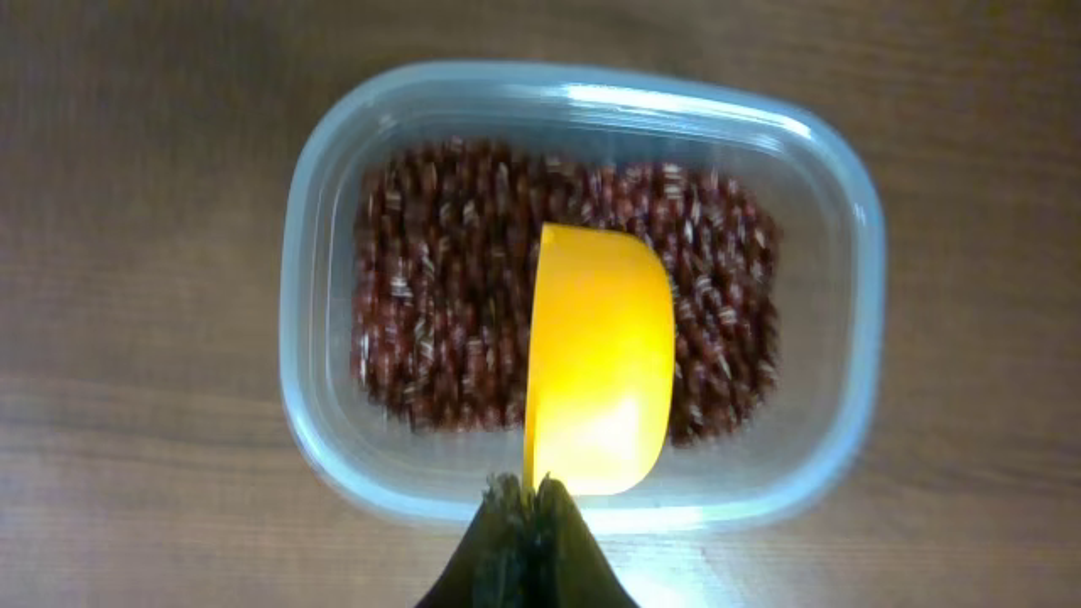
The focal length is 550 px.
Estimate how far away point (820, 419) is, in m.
0.159
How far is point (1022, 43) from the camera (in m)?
0.248
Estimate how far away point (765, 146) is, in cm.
15.7
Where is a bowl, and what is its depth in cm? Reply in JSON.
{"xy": [595, 115], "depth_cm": 15.1}
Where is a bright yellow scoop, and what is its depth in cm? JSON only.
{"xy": [602, 335], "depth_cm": 11.1}
